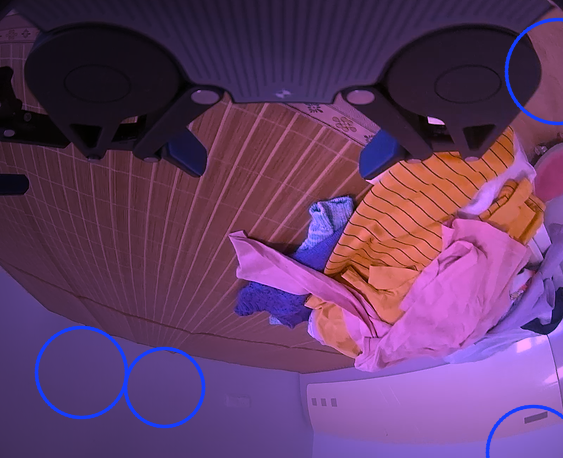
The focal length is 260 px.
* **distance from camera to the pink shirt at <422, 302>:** 12.4 inches
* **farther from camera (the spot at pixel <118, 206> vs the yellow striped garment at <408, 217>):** the spot at pixel <118, 206>
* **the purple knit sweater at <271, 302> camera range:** 18.9 inches
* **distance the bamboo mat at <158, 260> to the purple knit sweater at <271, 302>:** 8.7 inches
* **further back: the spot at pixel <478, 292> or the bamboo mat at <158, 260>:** the bamboo mat at <158, 260>
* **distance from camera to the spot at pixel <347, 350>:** 15.7 inches
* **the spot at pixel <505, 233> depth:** 9.6 inches
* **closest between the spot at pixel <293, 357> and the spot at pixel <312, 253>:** the spot at pixel <312, 253>
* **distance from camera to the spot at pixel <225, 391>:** 58.5 inches
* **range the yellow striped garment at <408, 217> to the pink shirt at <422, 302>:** 5.1 inches
